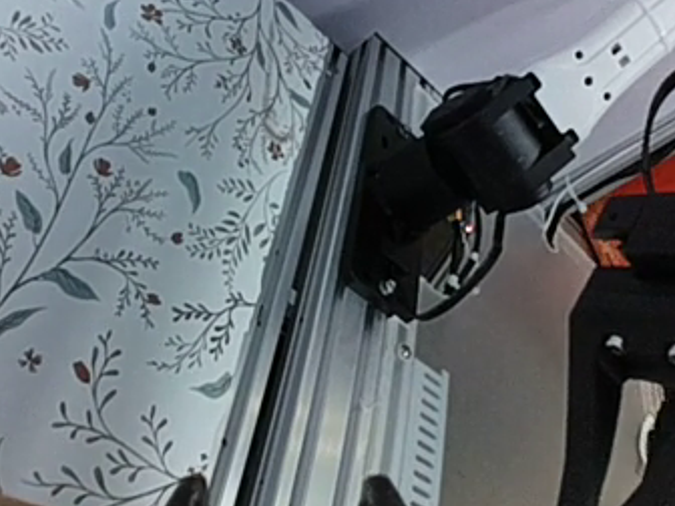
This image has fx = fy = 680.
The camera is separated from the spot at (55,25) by 36.9 centimetres.
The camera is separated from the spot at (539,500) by 52.0 centimetres.
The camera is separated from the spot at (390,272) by 48.7 centimetres.
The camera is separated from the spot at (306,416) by 38.7 centimetres.
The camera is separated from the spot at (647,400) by 77.0 centimetres.
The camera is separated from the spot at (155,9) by 44.3 centimetres.
